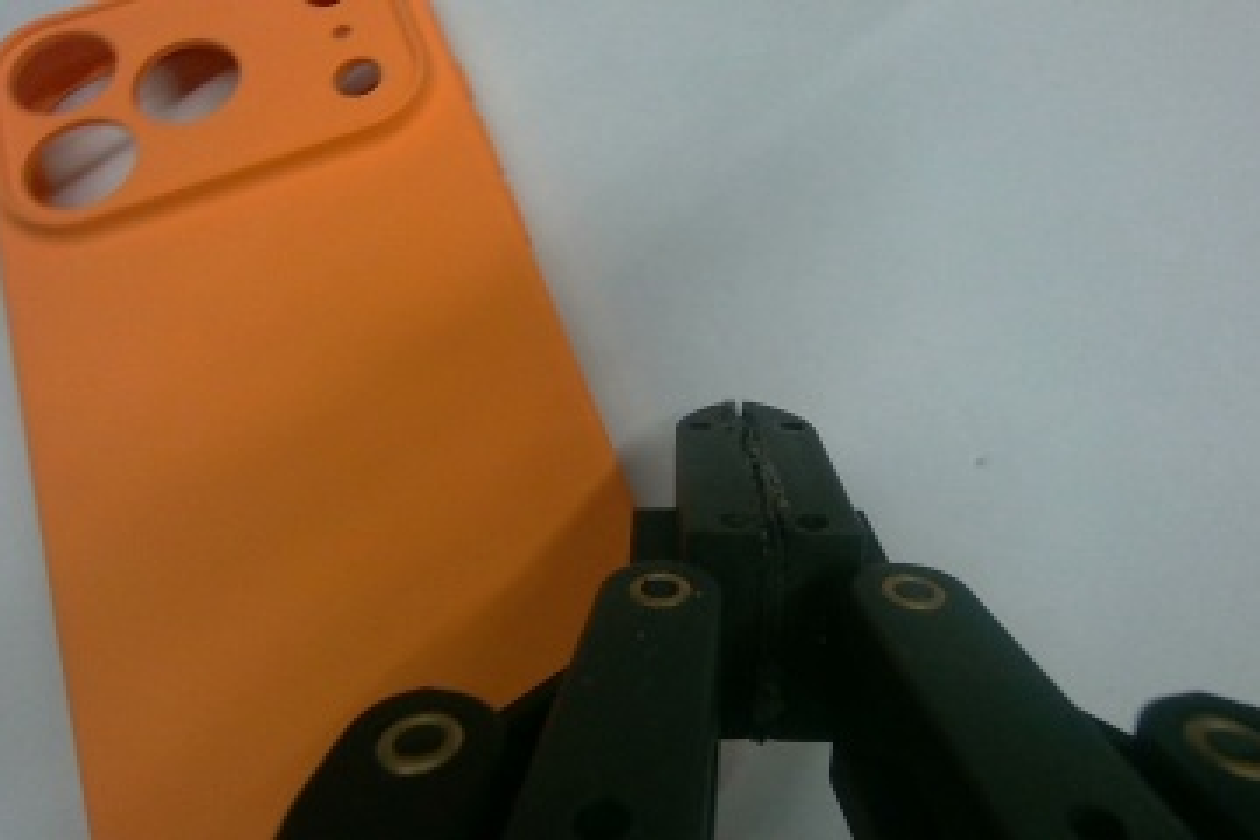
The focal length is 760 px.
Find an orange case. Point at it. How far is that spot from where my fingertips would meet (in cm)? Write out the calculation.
Where the fingertips would meet: pixel (737, 470), depth ≈ 11.4 cm
Orange case: pixel (334, 502), depth ≈ 10.4 cm
Ahead = object depth - fingertip depth = 10.4 - 11.4 = -1.0 cm
Right of the fingertips ≈ -5.6 cm
Down from the fingertips ≈ 0.4 cm
Distance = sqrt(ahead^2 + right^2 + down^2) = sqrt((-1.0)^2 + (-5.6)^2 + 0.4^2) = 5.7 cm
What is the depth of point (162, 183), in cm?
11.5
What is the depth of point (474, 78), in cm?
14.0
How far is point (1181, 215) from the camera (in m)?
0.131
